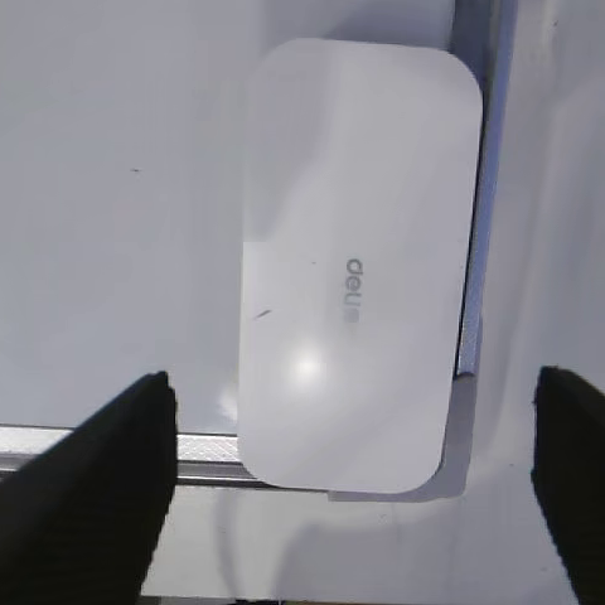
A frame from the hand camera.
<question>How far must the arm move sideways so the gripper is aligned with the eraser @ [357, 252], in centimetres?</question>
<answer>0.2 right</answer>
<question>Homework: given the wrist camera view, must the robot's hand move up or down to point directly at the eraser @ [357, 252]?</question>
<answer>up</answer>
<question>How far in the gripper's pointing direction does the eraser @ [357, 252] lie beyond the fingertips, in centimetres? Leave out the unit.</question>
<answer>5.6</answer>
